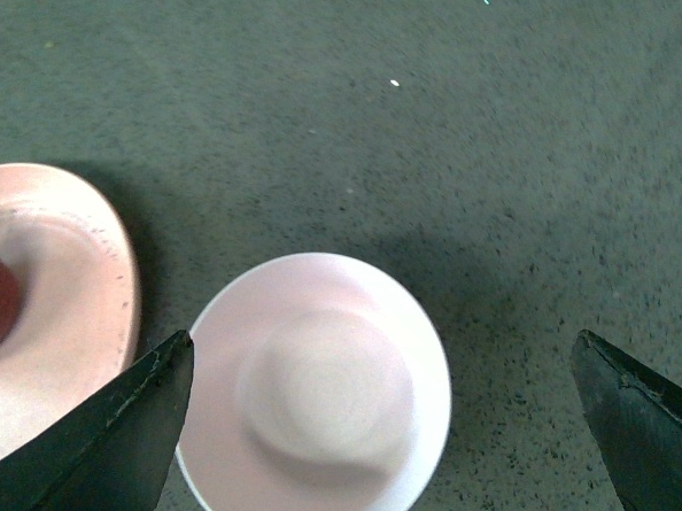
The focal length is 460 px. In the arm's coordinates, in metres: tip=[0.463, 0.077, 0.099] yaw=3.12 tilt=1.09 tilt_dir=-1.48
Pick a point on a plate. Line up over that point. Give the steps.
Plate: at (44, 221)
Where the gripper would land: (412, 434)
Error right in the picture ≈ -0.232 m
Error up in the picture ≈ 0.131 m
Picture right, in the arm's axes = (cos(yaw), sin(yaw)) = (cos(3.12), sin(3.12)) = (-1.000, 0.022)
Picture up, in the arm's axes = (-sin(yaw), cos(yaw)) = (-0.022, -1.000)
Move = error right × picture right + error up × picture up = -0.232 × (-1.000, 0.022) + 0.131 × (-0.022, -1.000) = (0.229, -0.136) m
New position = tip + move = (0.463, 0.077) + (0.229, -0.136) = (0.692, -0.059) m
Distance to move = √(0.229² + (-0.136)²) = 0.266 m
Lined up already (within 0.02 m)? 0.266 ≥ 0.02, so no
